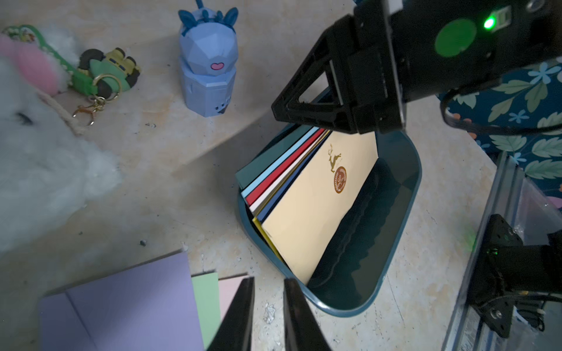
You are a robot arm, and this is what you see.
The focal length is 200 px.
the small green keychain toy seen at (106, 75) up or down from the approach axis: up
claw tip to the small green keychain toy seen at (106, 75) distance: 25.3 cm
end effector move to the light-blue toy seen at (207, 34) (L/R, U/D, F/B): 5.8 cm to the left, 11.6 cm up and 15.2 cm forward
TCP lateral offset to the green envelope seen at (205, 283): 6.6 cm to the left
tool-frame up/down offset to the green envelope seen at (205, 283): 9.0 cm down
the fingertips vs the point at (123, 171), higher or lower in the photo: lower
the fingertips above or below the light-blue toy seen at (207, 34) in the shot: below
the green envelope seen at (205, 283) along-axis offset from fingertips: 6.7 cm
